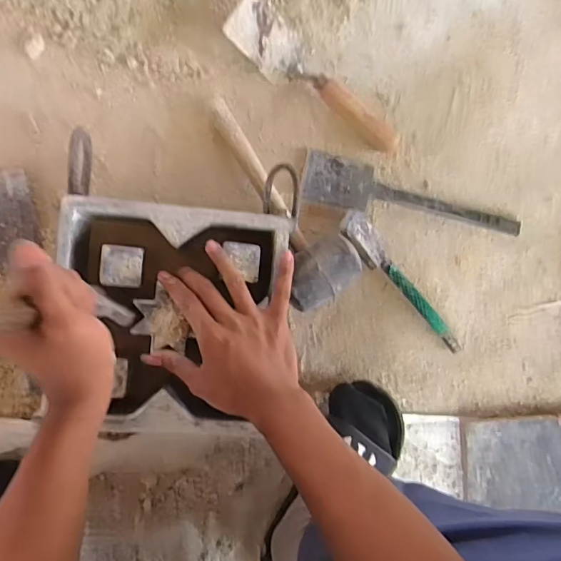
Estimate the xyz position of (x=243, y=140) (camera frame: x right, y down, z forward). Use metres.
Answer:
(-0.047, -0.177, 0.593)

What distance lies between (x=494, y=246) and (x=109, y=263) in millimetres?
518

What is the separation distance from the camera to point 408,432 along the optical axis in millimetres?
635

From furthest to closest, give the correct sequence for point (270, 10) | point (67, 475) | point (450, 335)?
point (450, 335)
point (270, 10)
point (67, 475)

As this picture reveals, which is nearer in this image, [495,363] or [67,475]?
[67,475]

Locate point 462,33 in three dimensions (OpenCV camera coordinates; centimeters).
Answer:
(26.3, -35.7, 67.8)

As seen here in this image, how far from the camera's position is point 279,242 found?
487 millimetres

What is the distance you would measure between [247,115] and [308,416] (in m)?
0.404

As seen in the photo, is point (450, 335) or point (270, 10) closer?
point (270, 10)

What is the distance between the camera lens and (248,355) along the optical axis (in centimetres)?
44.0

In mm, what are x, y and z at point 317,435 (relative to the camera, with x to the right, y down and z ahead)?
(32, 132, 398)

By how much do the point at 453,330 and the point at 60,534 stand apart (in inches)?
20.82

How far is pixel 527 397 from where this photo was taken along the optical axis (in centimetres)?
68.2

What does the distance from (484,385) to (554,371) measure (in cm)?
11.3

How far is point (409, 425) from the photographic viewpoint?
63.5 centimetres

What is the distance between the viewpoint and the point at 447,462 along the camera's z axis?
25.62 inches

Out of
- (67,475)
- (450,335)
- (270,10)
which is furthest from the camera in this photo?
(450,335)

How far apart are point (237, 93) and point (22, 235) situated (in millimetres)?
326

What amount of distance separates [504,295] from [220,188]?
0.432m

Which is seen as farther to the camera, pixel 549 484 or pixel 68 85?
pixel 549 484

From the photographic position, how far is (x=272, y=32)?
1.963 ft

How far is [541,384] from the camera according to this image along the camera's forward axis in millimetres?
685

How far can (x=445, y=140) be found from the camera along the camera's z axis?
0.665 meters
